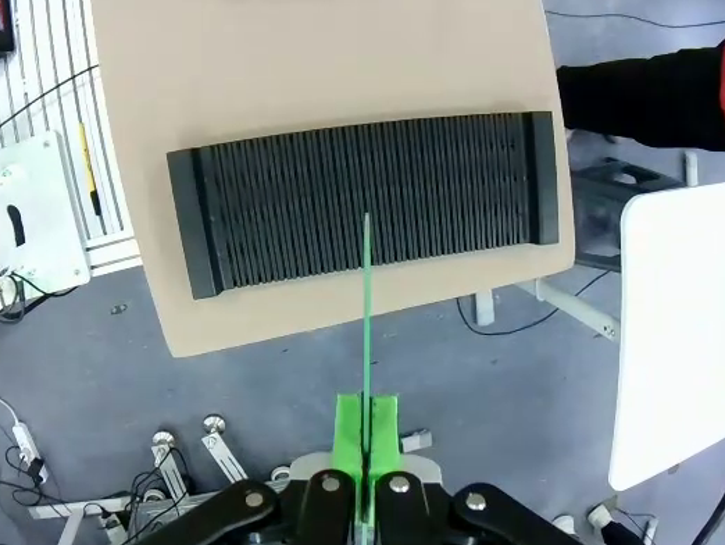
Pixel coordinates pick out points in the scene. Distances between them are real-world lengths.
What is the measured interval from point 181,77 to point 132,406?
1.368m

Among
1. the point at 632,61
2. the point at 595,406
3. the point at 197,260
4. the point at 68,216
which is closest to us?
the point at 197,260

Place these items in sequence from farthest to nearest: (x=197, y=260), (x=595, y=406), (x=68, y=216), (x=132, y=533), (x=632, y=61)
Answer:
1. (x=595, y=406)
2. (x=132, y=533)
3. (x=632, y=61)
4. (x=68, y=216)
5. (x=197, y=260)

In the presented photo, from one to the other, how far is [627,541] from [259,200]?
226.8 centimetres

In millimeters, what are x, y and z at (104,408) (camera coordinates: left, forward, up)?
(912, 1553, -474)

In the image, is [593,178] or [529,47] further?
[593,178]

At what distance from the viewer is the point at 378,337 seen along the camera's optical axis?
1665mm

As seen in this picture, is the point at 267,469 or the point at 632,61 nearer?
the point at 632,61

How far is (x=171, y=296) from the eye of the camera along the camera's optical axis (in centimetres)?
61.7

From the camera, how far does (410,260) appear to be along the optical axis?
2.165 ft

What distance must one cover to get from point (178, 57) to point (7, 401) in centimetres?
161.5

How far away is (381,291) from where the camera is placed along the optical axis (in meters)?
0.663

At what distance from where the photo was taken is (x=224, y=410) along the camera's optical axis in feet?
5.352

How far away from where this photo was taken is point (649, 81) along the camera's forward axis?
3.374 feet

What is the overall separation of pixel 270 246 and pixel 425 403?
1.314 m

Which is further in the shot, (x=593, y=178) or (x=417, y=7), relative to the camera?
(x=593, y=178)

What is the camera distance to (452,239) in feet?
2.106

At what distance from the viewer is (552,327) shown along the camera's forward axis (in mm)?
1783

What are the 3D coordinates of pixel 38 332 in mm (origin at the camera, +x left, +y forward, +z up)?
(1115, 1450, -199)

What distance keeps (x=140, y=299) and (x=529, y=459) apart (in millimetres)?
1650

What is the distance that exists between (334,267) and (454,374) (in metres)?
1.245

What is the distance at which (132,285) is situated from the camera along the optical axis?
4.848ft

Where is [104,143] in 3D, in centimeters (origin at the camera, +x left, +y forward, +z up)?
(38.9, 66.9, 19.8)
